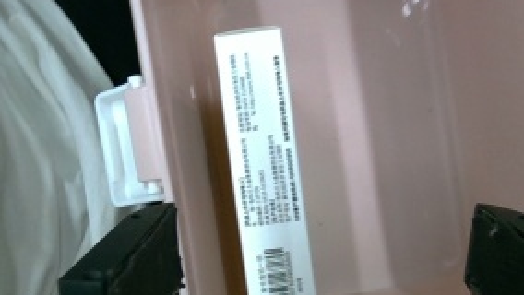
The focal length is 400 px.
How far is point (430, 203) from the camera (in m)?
0.264
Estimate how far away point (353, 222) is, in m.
0.262
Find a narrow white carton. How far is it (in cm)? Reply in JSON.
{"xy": [266, 192], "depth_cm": 16.8}
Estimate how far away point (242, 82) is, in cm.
16.7
